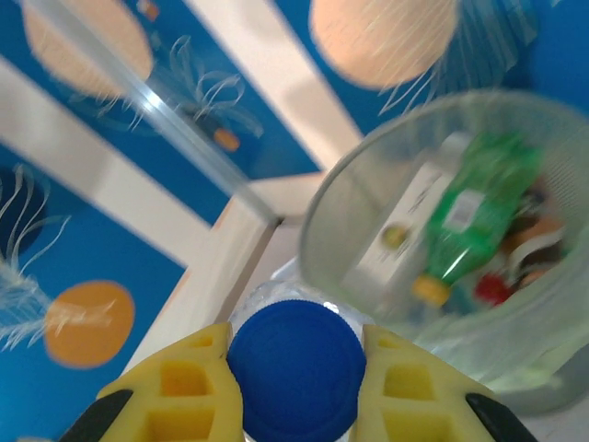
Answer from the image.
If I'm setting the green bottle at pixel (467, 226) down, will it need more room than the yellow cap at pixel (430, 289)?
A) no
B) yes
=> B
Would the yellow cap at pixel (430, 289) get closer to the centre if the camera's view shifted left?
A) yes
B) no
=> B
